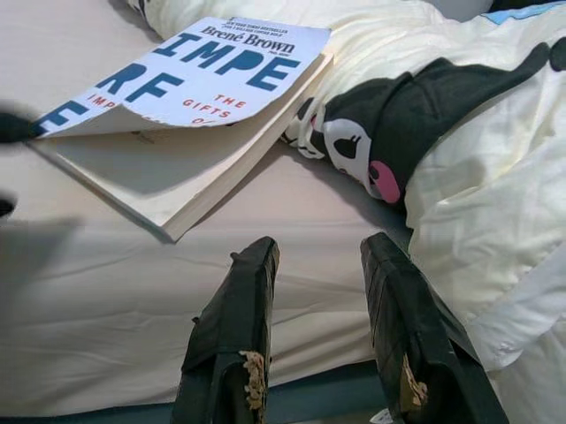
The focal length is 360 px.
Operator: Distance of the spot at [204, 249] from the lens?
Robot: 24.1 centimeters or so.
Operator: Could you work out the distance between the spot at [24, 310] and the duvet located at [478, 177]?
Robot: It comes to 28.2 centimeters.
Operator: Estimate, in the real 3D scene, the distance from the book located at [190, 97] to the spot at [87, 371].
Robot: About 22.2 centimeters apart.
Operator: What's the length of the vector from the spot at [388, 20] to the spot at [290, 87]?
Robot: About 14.5 centimeters.
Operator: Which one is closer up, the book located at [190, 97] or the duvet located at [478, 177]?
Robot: The duvet is closer to the camera.
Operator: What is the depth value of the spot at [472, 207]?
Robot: Depth: 19.7 centimeters.
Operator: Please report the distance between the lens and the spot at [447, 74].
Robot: 21.9 centimeters, roughly.
